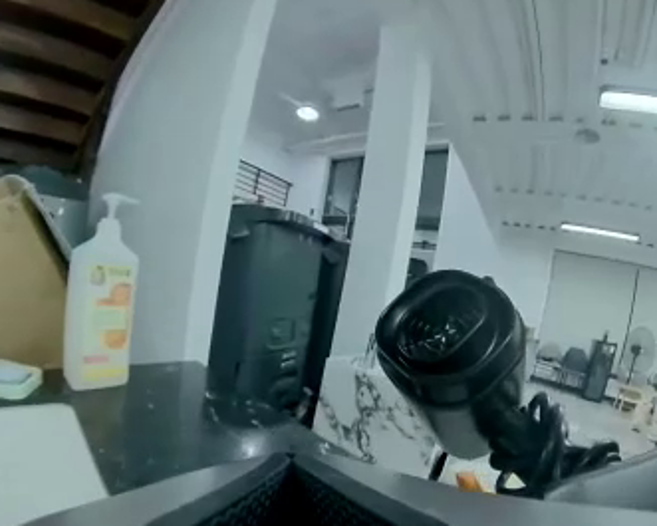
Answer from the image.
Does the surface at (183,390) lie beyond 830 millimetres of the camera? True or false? false
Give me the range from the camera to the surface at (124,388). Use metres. 0.388 metres
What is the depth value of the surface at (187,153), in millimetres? 955 millimetres
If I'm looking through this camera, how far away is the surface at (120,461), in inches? 9.0 inches
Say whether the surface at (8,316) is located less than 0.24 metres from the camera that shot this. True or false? false
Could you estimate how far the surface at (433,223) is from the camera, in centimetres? 576.6 centimetres
